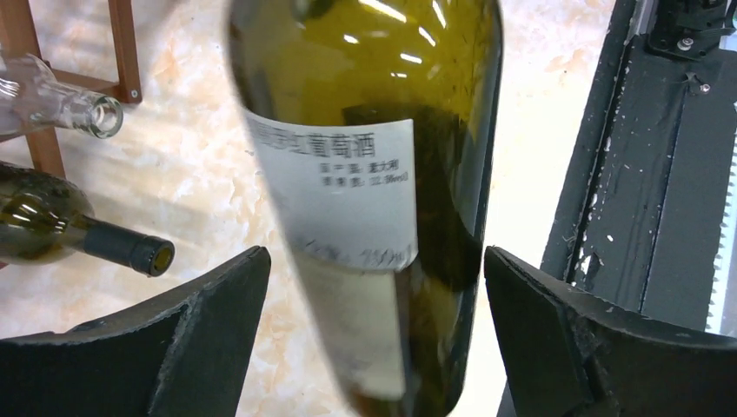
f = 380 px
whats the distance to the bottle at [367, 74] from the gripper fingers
approx 0.085 meters
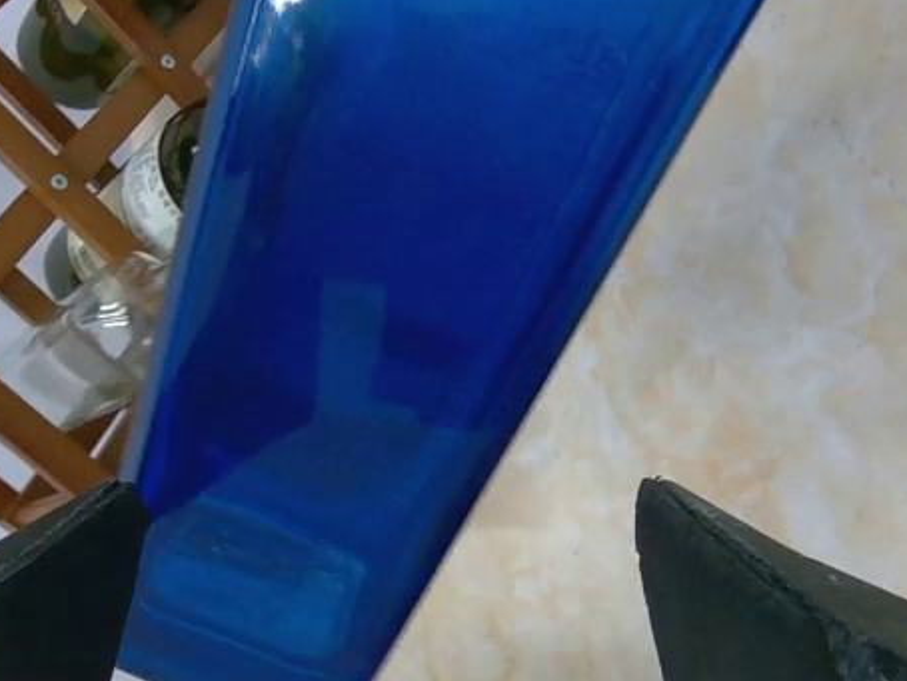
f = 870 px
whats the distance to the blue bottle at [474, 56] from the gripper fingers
approx 0.075 meters
